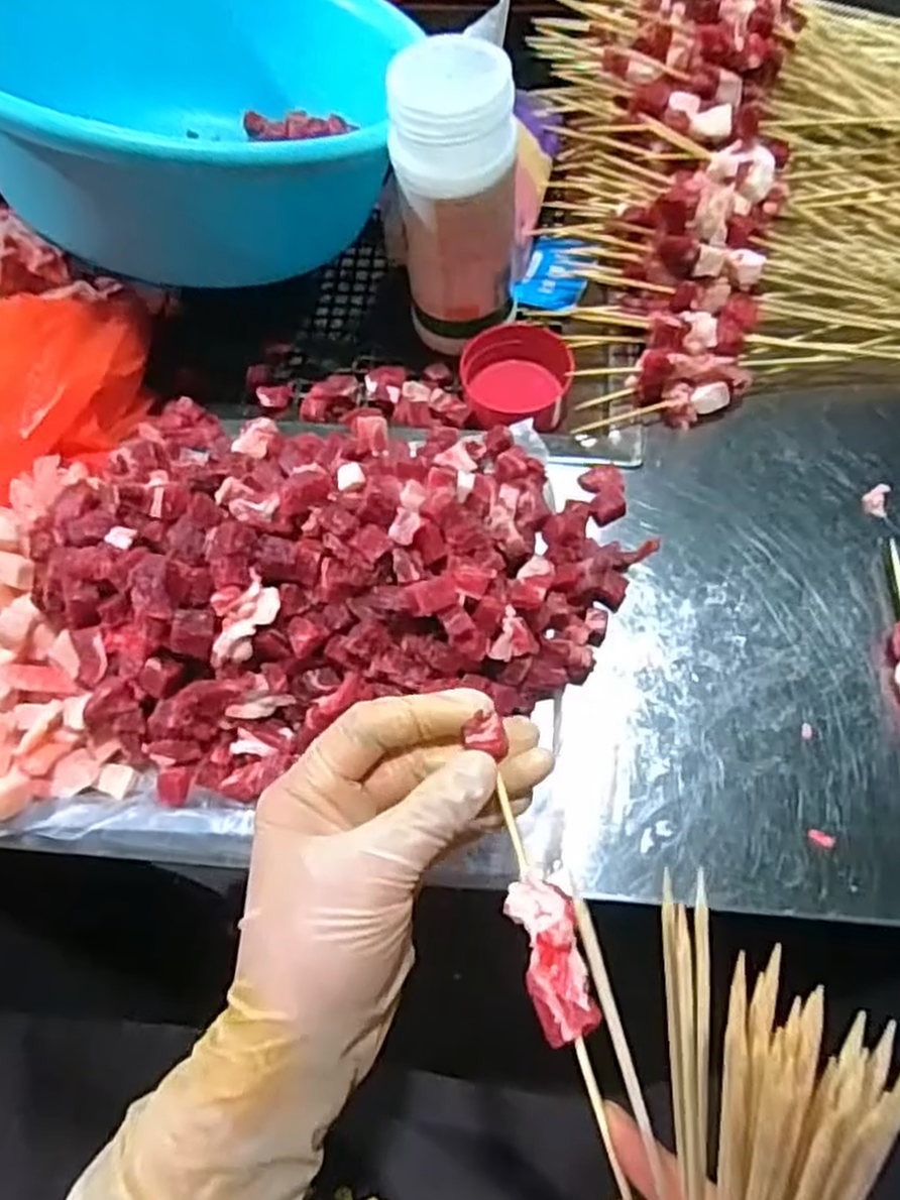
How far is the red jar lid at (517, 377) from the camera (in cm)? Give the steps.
Opposite edges: (460, 376), (573, 376)
True size ≈ 6.8 cm
Size in pixels = 573 - 460 = 113 px
Focal length ≈ 790 px
Depth = focal length × true size / size in pixels = 790 × 6.8 / 113 = 47.5 cm
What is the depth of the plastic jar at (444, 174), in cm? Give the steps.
Opposite edges: (452, 34), (452, 353)
True size ≈ 17.6 cm
Size in pixels = 353 - 34 = 319 px
Depth = focal length × true size / size in pixels = 790 × 17.6 / 319 = 43.6 cm
